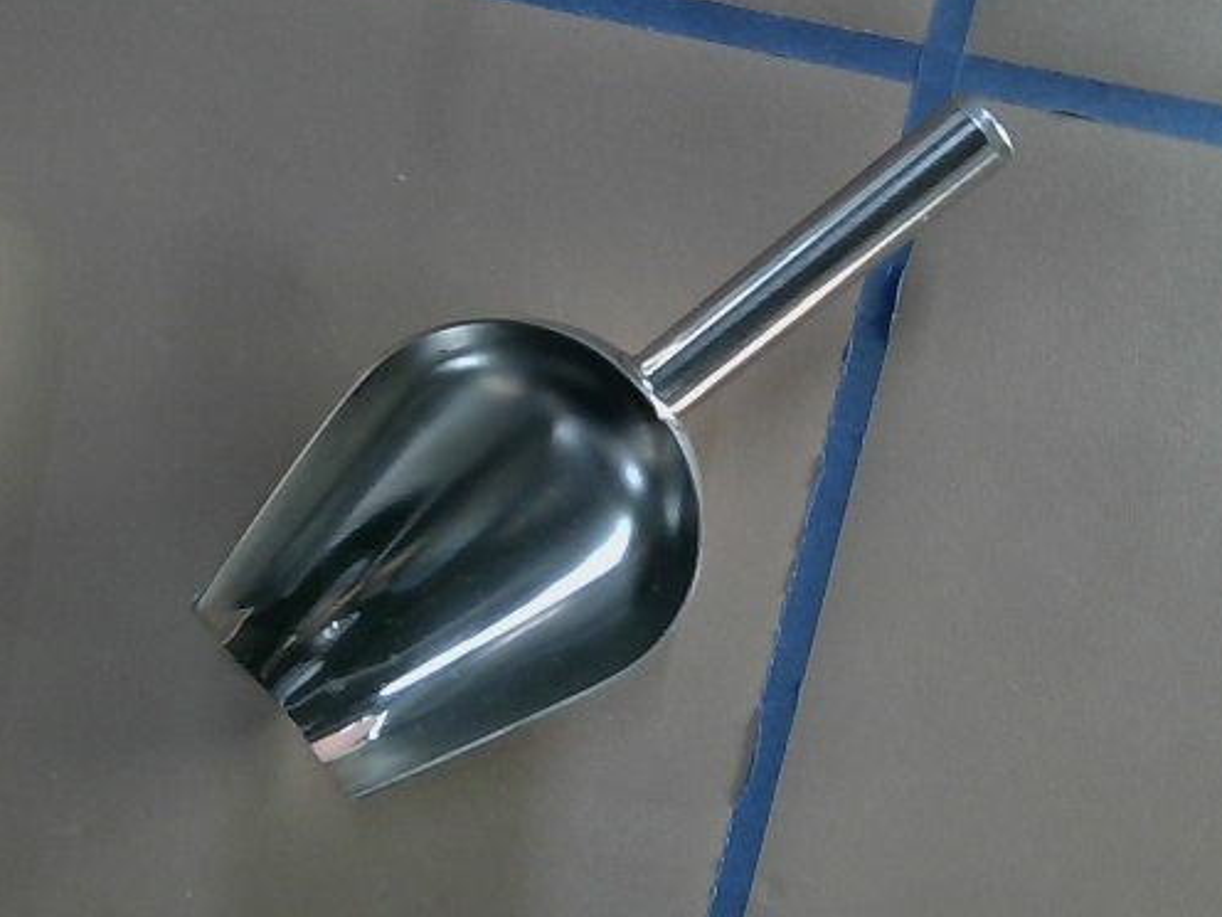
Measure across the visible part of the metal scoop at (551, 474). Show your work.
Actual size ≈ 23.8 cm
Edge pixels: (283, 703), (981, 108)
Apparent size = √((981 − 283)² + (703 − 108)²) = 917 px
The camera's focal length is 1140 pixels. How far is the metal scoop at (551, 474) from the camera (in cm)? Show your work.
Depth = focal length × actual size / apparent size = 1140 × 23.8 / 917 = 29.6 cm
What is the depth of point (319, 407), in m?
0.322
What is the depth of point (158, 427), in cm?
32.6
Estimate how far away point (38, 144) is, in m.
0.320
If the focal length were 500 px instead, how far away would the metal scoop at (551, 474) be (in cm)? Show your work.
Depth = focal length × actual size / apparent size = 500 × 23.8 / 917 = 13.0 cm
